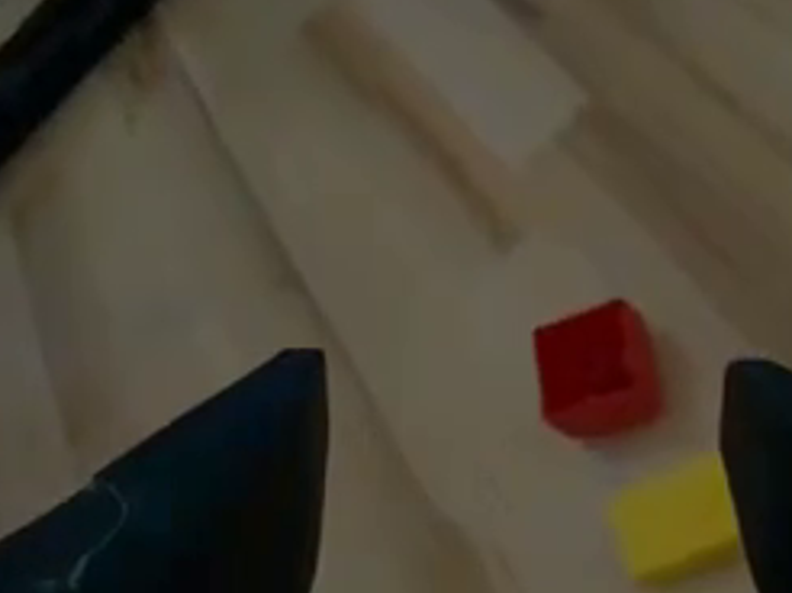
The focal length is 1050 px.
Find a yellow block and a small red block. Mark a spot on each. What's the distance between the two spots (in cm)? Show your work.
Yellow block: pixel (680, 520), depth ≈ 28.5 cm
Small red block: pixel (597, 365), depth ≈ 31.2 cm
Difference across the image ≈ 4.3 cm
Depth difference = 31.2 − 28.5 = 2.7 cm
Straight-line distance = √(difference across the image² + depth difference²) = √(4.3² + 2.7²) = 5.1 cm
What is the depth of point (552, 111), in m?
0.403
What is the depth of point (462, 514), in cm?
34.2
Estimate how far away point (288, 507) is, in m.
0.089
